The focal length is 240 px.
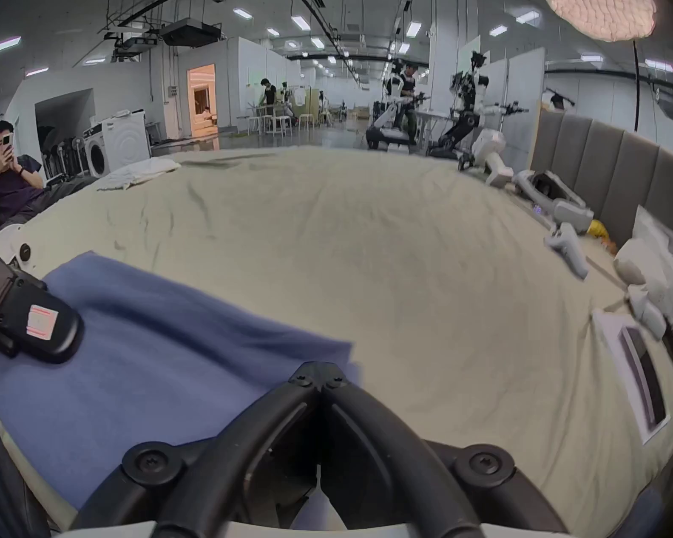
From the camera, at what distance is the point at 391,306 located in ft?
0.72

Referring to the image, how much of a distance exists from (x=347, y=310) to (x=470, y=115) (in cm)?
270.7

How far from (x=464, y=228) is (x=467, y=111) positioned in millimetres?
2497

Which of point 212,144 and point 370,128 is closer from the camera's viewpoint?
point 370,128

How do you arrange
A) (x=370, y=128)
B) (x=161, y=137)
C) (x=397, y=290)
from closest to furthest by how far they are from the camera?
1. (x=397, y=290)
2. (x=370, y=128)
3. (x=161, y=137)

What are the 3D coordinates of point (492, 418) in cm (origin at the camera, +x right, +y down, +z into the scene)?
(11.5, 11.0, 13.1)

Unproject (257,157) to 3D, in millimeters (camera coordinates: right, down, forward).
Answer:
(-255, -364, 705)

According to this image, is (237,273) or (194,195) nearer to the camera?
(237,273)

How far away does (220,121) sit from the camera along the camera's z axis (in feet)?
17.81

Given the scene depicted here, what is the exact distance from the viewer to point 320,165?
60.4 cm

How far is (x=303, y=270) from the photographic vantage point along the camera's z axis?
0.823 feet

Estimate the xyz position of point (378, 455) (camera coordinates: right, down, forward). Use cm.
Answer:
(1.2, 5.1, 5.3)

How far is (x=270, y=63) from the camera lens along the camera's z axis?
4.90 metres

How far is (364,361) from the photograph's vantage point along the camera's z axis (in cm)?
17.2

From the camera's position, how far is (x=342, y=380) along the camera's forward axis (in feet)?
0.29

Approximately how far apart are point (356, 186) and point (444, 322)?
1.153 ft

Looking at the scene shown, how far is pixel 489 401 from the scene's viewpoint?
0.469 feet

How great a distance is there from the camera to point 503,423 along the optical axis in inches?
5.00

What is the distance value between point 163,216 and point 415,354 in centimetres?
41.8

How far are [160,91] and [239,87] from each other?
7.729 feet

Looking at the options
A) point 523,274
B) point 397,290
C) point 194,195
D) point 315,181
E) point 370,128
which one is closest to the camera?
point 397,290

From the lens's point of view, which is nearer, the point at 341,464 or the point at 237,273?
the point at 341,464

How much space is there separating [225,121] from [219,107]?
0.46m
